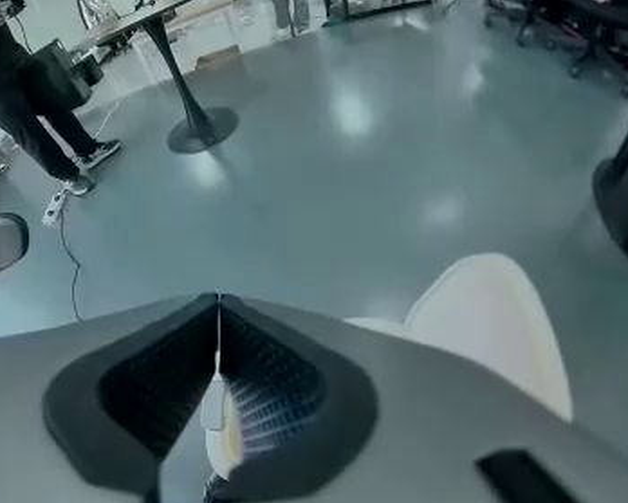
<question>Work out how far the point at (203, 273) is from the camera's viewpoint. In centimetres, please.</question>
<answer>Looks like 87.3 centimetres.</answer>
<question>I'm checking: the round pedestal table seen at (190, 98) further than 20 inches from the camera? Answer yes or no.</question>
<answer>yes</answer>
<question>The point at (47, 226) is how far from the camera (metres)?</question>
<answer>I'd say 1.016 metres.</answer>
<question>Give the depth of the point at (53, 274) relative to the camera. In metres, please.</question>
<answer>Roughly 0.865 metres from the viewpoint.</answer>
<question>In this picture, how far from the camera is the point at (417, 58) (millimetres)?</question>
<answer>It's roughly 1422 millimetres from the lens.</answer>
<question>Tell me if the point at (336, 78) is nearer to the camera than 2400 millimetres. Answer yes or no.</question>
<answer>yes</answer>
